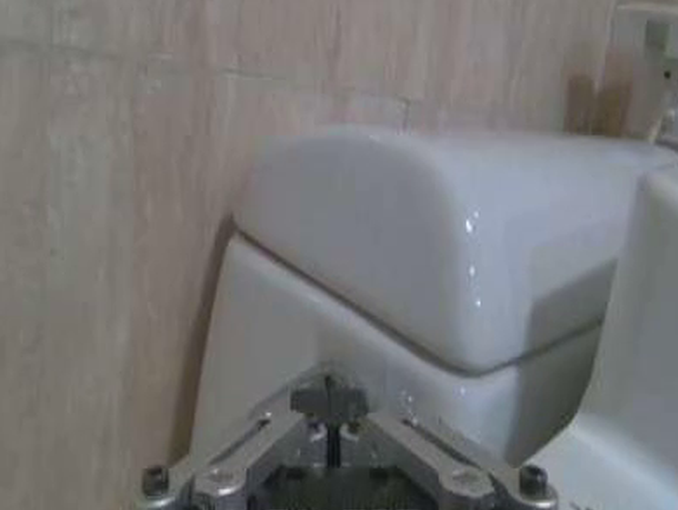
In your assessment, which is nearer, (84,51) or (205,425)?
(84,51)

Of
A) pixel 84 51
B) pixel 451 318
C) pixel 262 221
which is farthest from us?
pixel 262 221

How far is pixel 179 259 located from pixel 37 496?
11.7 centimetres

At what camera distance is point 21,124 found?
24.3cm

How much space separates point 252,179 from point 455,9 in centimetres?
27.8

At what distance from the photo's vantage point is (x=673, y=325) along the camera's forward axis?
202 mm

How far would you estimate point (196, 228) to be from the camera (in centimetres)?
32.8

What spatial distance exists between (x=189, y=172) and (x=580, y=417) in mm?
217

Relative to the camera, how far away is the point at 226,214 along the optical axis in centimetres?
34.2

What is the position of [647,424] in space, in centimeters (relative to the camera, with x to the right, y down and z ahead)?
(11.0, 4.5, 20.9)

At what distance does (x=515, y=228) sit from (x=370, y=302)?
6.7 centimetres

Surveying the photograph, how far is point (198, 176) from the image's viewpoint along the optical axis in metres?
0.323

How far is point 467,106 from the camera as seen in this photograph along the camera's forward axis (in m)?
0.553

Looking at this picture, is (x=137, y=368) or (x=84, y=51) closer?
(x=84, y=51)

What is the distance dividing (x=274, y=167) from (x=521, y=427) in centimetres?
15.2

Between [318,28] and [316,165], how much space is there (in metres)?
0.125

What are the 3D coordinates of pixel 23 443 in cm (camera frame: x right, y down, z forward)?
(-15.6, 7.0, 27.0)

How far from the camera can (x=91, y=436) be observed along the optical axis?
29.9cm

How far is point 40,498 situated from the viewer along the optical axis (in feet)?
0.927

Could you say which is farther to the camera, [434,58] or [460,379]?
[434,58]

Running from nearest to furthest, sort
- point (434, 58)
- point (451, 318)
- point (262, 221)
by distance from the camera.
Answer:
point (451, 318)
point (262, 221)
point (434, 58)

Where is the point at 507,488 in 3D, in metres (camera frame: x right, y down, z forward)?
(0.037, 0.039, 0.129)

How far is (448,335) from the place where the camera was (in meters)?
0.229
